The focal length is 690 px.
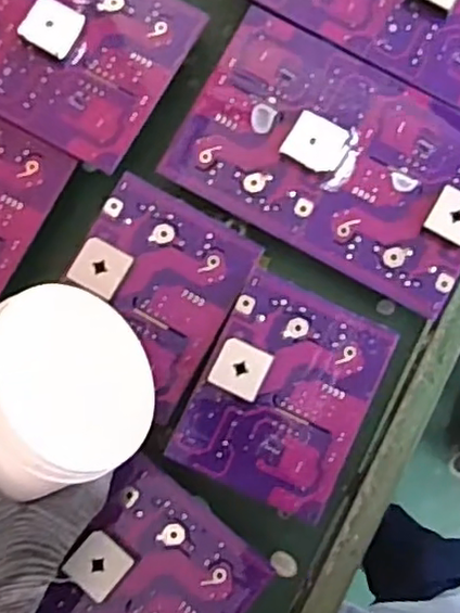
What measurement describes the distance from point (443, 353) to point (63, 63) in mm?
306

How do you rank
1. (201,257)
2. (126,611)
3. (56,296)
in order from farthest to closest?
(201,257) > (126,611) > (56,296)

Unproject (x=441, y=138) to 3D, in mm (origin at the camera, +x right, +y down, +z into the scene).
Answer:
(134, -107, 435)

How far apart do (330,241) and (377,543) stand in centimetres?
90.0

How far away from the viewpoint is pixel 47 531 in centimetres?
35.4

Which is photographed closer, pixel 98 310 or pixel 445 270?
pixel 98 310

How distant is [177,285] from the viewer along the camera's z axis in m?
0.44

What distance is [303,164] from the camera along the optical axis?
1.418ft

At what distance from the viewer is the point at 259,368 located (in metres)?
0.41

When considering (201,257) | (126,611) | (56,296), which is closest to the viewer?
(56,296)

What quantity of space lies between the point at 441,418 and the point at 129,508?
116.2 cm

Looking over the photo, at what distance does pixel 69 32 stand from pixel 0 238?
14.0 cm

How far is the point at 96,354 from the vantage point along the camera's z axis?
1.144 feet

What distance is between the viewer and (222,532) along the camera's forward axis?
408 millimetres

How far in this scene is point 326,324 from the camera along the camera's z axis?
42.7 centimetres

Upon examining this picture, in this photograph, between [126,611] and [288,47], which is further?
[288,47]

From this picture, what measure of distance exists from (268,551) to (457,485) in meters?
1.12

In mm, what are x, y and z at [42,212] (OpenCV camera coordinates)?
(-118, -60, 452)

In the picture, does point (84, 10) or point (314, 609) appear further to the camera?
point (84, 10)

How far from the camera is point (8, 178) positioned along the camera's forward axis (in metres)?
0.45

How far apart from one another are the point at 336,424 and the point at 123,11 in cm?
30.2

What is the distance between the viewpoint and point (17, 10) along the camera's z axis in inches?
18.46

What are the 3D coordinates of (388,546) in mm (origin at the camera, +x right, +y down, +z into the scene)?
(277, 418, 1183)
